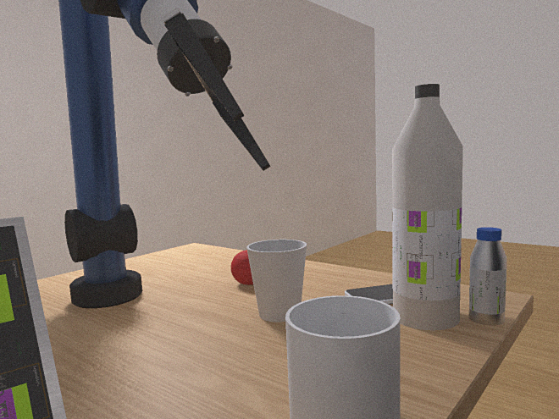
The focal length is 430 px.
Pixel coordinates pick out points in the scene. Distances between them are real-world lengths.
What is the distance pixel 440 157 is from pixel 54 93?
2.486m

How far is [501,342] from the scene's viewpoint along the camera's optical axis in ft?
1.671

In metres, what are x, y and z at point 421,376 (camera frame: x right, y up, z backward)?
(0.147, -0.172, -0.440)

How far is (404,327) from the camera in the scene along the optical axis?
1.848 feet

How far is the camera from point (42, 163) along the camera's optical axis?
242.4 centimetres

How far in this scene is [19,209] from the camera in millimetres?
2346

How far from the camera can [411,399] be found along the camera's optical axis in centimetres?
40.1

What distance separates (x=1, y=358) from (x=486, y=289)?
0.531m

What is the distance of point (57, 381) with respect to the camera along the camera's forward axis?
365 millimetres

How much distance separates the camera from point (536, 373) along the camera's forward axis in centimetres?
196.0

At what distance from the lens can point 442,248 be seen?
21.06 inches

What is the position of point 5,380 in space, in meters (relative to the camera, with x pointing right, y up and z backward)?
(-0.218, -0.137, -0.348)

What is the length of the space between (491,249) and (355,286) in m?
0.253

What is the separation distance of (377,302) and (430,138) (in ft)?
0.808

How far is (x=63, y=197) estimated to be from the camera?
251.6 centimetres

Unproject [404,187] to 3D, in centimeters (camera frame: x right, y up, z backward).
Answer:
(15.9, 2.8, -54.4)
